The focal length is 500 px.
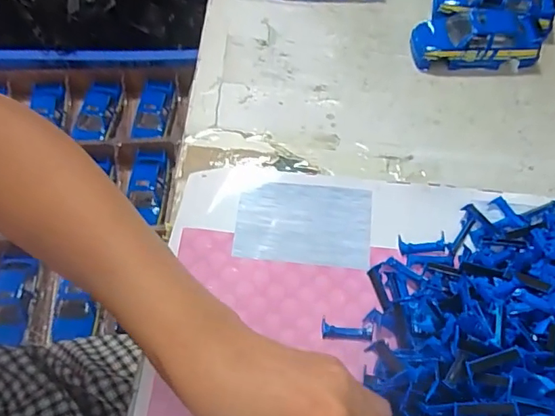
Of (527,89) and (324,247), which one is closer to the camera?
(324,247)

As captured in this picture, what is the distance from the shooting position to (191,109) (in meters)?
0.49

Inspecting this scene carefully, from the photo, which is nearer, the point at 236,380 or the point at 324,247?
the point at 236,380

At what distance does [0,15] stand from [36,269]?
1.317 ft

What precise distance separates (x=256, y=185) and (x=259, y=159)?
1.30 inches

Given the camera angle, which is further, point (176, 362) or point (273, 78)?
point (273, 78)

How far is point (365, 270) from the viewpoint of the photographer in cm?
38.2

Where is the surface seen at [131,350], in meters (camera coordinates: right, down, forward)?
(-0.142, 0.143, 0.492)

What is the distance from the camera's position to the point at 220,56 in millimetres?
528

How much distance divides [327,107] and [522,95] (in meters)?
0.20

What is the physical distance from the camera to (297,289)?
0.37 metres

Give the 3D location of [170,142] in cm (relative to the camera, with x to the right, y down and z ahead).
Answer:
(-15.0, -9.0, 74.3)

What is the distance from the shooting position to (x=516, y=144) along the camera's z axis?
1.492ft

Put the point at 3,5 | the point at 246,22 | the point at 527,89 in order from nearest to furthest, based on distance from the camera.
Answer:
the point at 527,89 → the point at 246,22 → the point at 3,5

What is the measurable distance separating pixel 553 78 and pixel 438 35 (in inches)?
4.99

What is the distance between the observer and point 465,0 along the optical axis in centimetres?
54.4

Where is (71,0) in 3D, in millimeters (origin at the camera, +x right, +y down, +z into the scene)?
(-299, -301, 804)

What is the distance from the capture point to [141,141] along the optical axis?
0.75 metres

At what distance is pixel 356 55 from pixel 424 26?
3.07 inches

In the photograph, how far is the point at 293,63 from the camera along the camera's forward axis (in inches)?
20.47

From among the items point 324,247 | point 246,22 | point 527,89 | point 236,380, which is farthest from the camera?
point 246,22

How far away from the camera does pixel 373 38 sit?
54.3cm

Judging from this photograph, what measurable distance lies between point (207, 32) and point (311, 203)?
0.24 metres
